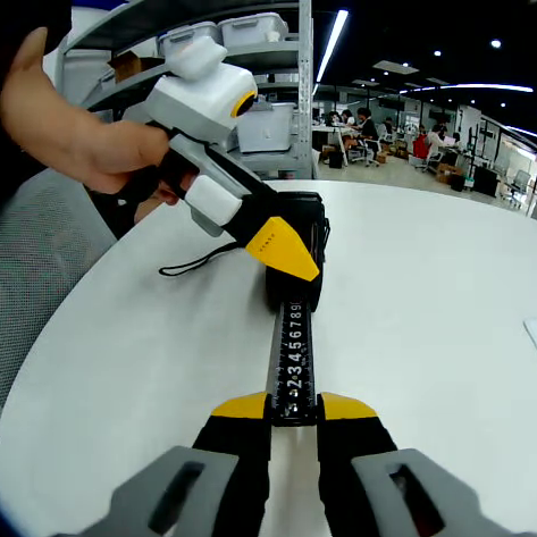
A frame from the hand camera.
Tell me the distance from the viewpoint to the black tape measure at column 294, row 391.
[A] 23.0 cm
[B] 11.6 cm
B
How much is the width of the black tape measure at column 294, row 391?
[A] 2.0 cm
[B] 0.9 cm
A
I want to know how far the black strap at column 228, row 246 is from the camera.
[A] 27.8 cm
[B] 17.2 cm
A
